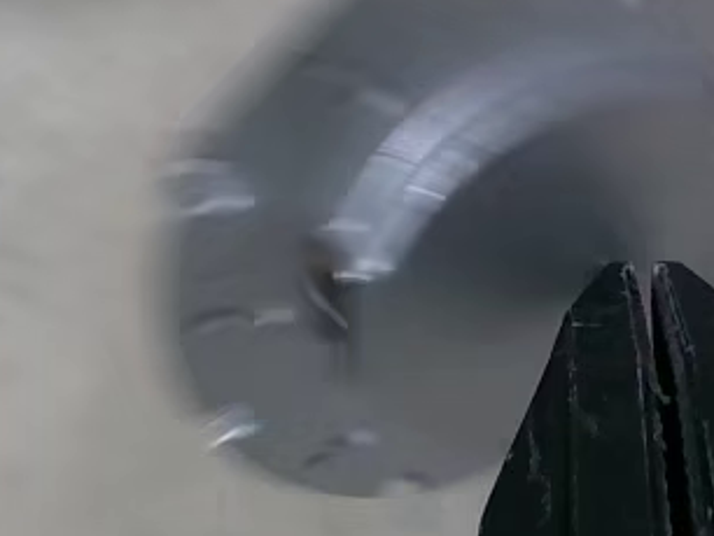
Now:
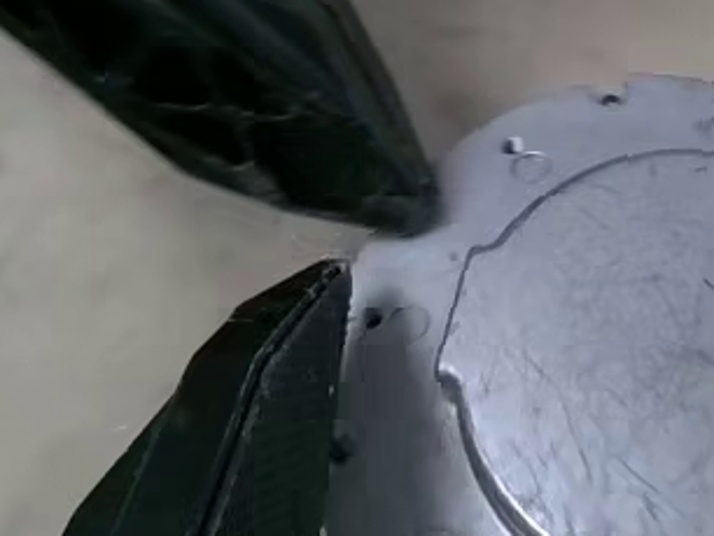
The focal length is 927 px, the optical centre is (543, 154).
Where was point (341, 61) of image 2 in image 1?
moved
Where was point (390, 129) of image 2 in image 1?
moved
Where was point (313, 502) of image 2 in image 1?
on the gripper
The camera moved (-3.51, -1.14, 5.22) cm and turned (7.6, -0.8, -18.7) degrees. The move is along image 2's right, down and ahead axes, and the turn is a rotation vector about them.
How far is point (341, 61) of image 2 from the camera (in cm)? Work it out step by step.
In image 1: it moved, so can't triangulate
Depth ~ 10.6 cm
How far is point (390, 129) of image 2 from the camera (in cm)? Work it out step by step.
In image 1: it moved, so can't triangulate
Depth ~ 11.1 cm
